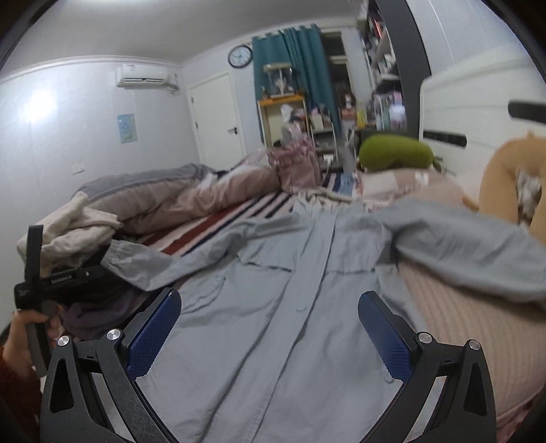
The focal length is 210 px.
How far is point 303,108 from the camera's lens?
95.51 inches

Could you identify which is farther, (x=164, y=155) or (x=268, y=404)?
(x=164, y=155)

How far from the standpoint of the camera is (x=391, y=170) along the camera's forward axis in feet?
2.502

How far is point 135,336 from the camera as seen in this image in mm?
67

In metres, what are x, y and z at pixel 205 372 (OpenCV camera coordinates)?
(-0.087, 0.197, 0.235)

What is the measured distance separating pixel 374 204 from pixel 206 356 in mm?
708

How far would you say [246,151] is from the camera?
3.211 meters

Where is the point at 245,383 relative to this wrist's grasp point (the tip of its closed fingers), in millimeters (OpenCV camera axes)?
(-30, 156, 85)

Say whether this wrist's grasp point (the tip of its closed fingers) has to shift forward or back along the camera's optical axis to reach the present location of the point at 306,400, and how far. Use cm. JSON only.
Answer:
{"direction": "forward", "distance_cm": 5.2}

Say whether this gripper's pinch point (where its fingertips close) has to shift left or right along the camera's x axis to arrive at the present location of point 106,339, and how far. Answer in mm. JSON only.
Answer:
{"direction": "left", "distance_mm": 67}

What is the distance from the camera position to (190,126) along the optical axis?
3.304m

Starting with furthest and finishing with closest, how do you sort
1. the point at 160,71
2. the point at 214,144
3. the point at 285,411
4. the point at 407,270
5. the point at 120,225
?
the point at 214,144 → the point at 160,71 → the point at 120,225 → the point at 407,270 → the point at 285,411

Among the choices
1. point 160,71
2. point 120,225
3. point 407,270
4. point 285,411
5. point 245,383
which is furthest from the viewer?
point 160,71

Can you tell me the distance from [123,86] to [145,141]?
97.6cm

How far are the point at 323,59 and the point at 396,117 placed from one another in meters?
1.849

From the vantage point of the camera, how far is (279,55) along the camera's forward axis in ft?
7.280

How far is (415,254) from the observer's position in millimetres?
294

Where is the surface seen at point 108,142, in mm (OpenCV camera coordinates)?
(-2014, -1131, 1895)

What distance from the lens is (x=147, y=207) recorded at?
2.365ft

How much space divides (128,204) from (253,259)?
50.4 centimetres

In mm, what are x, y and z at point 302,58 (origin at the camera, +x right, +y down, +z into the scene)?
(476, -2422, 2148)

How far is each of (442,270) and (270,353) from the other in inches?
10.98

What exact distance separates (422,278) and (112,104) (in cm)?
326.7

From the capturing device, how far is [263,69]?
7.524ft

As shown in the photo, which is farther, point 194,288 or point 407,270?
point 194,288

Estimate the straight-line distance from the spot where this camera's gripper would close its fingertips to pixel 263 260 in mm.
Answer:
372

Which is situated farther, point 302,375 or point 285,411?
point 302,375
